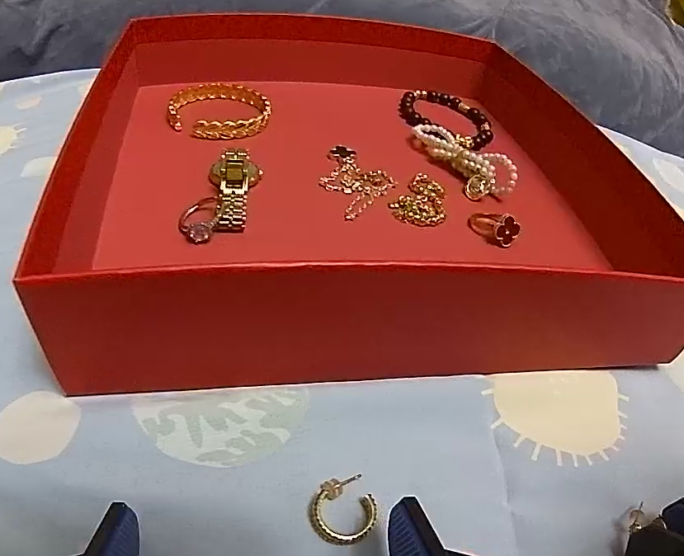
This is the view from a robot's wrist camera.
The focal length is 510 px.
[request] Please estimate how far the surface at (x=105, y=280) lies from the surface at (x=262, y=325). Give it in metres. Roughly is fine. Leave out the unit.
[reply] 0.04
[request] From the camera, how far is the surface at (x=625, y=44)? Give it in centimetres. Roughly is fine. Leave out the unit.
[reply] 84
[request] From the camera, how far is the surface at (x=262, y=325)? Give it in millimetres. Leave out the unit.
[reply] 129
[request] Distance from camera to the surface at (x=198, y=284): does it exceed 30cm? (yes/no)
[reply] no
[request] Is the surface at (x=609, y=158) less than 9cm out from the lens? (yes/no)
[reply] no
